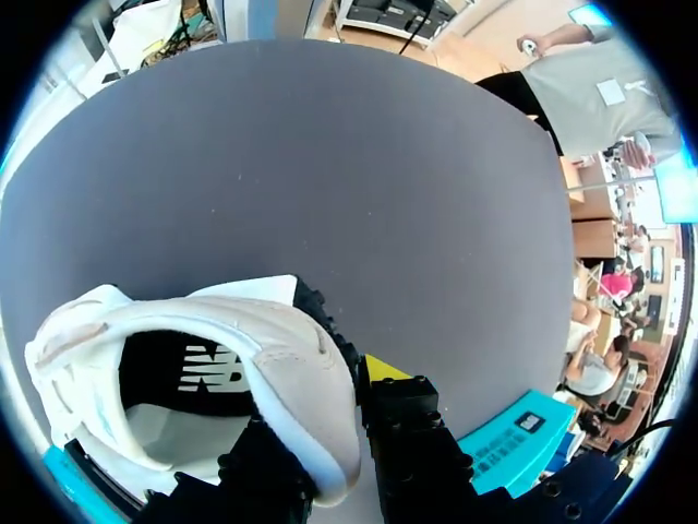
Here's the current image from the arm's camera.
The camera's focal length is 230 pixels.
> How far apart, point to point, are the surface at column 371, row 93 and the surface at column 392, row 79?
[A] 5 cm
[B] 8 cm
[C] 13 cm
[A] 5 cm
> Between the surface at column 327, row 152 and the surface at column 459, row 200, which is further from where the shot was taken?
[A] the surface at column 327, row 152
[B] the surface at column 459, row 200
[B] the surface at column 459, row 200
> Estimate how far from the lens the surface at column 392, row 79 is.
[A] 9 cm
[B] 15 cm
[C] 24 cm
[C] 24 cm
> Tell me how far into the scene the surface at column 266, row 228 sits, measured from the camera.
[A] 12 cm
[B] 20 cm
[B] 20 cm
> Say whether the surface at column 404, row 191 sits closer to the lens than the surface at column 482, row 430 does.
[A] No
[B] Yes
[B] Yes
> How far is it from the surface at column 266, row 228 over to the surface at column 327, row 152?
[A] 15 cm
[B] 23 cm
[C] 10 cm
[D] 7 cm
[C] 10 cm
